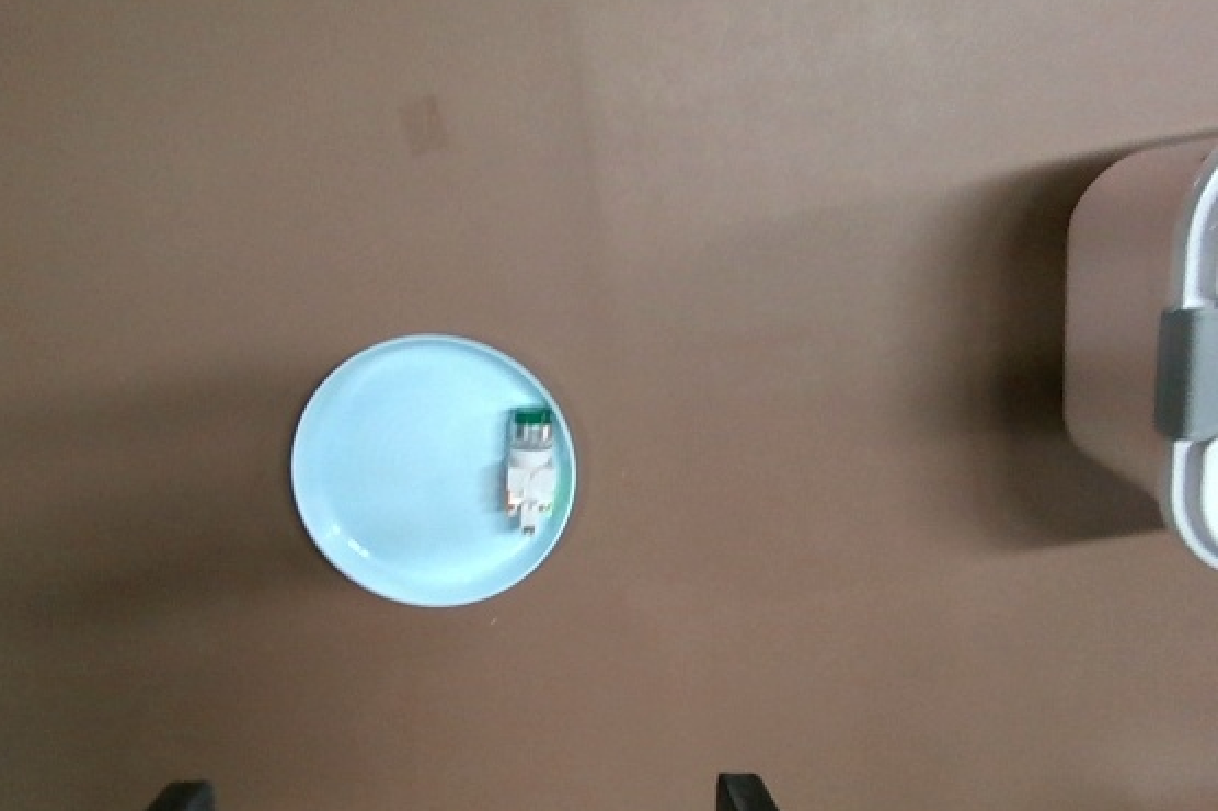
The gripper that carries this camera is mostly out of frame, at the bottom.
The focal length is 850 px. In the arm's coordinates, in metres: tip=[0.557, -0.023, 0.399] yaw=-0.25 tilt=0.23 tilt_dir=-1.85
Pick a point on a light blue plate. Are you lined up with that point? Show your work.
Light blue plate: pixel (401, 432)
Where the gripper would land: (511, 376)
Error right in the picture ≈ -0.073 m
Error up in the picture ≈ -0.037 m
Picture right, in the arm's axes = (cos(yaw), sin(yaw)) = (cos(-0.25), sin(-0.25)) = (0.969, -0.247)
Picture up, in the arm's axes = (-sin(yaw), cos(yaw)) = (0.247, 0.969)
Move = error right · picture right + error up · picture up = -0.073 · (0.969, -0.247) + (-0.037) · (0.247, 0.969) = (-0.080, -0.018) m
New position = tip + move = (0.557, -0.023) + (-0.080, -0.018) = (0.477, -0.041) m
Length of the move = √((-0.080)² + (-0.018)²) = 0.082 m
Lined up (within 0.02 m)? 0.082 ≥ 0.02, so no
